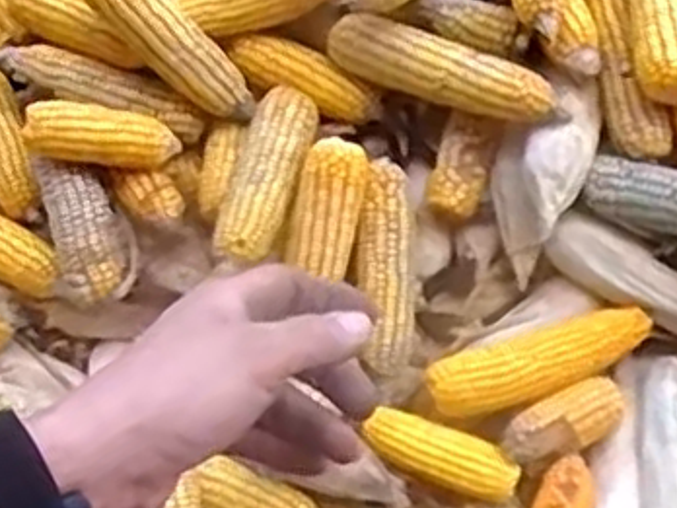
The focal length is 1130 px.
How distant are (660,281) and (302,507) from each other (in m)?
0.333

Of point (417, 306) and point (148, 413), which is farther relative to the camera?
point (417, 306)

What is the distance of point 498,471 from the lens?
0.905 m

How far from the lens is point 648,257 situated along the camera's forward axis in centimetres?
91.8

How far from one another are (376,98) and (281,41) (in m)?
0.098

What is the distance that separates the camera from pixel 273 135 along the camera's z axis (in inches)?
36.84

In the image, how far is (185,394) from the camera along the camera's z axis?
38.3 cm

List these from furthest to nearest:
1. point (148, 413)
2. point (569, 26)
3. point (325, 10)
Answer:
point (325, 10)
point (569, 26)
point (148, 413)

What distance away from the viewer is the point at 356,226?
0.912m

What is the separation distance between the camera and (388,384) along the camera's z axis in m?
0.932

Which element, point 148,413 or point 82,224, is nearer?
point 148,413

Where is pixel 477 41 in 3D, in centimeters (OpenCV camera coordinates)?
(11.4, -17.4, 92.8)

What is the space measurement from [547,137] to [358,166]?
5.93 inches

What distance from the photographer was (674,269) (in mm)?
922

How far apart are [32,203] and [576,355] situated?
47.4 centimetres

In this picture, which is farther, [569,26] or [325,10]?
[325,10]

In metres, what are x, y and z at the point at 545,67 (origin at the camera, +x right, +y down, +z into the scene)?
(0.166, -0.151, 0.916)

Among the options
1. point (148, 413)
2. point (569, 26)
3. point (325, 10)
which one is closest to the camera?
point (148, 413)

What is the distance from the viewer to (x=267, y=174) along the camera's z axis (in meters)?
0.911

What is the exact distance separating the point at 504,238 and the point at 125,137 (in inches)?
12.77

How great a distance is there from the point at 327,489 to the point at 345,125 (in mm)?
302

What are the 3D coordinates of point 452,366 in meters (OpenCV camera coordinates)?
(0.088, 0.087, 0.909)

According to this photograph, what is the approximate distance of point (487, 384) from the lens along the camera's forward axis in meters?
0.898
